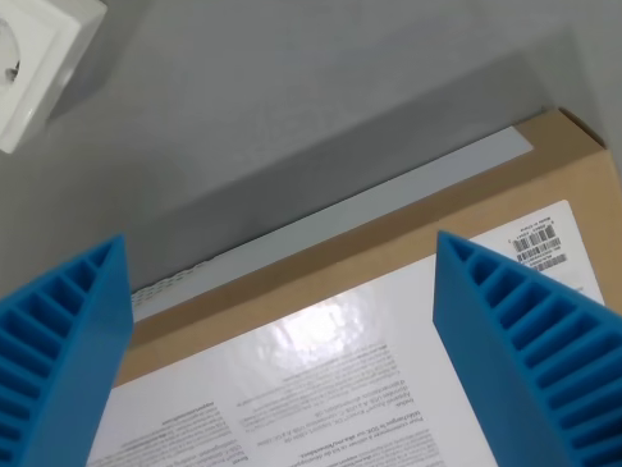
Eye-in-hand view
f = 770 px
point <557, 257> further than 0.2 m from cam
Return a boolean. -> True
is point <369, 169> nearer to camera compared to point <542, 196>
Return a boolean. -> False
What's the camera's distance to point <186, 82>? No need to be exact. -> I'd say 0.34 m.
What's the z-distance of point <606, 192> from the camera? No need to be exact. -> Estimated at 0.31 m.
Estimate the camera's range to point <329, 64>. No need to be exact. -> 0.34 m from the camera.
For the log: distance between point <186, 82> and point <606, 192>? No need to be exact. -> 0.18 m
